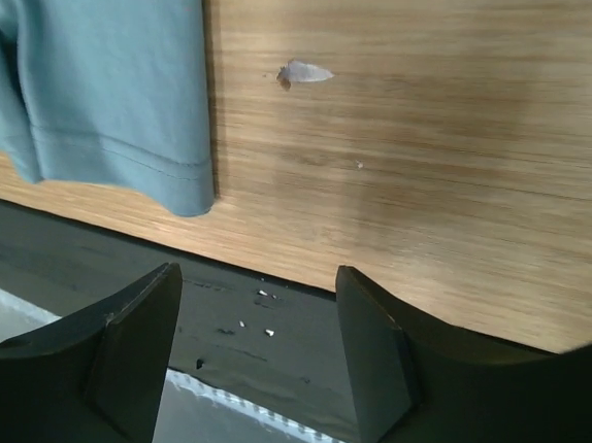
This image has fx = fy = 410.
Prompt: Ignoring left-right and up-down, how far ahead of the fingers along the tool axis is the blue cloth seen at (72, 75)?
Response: 7.2 centimeters.

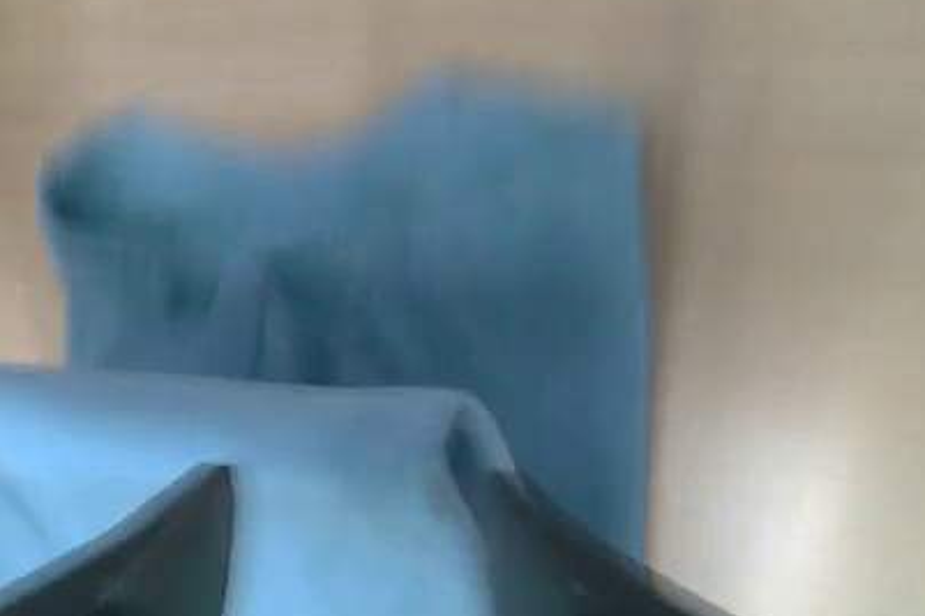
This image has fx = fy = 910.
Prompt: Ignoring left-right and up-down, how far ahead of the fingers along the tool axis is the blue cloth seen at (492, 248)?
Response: 13.4 centimeters.

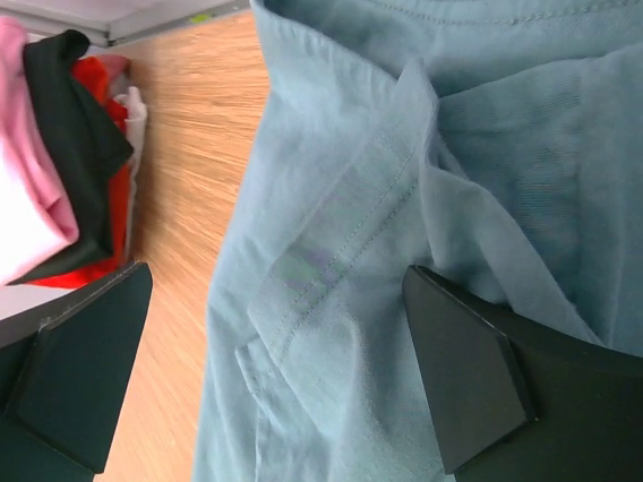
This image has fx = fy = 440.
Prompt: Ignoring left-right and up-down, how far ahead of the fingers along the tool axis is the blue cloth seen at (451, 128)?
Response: 2.7 centimeters.

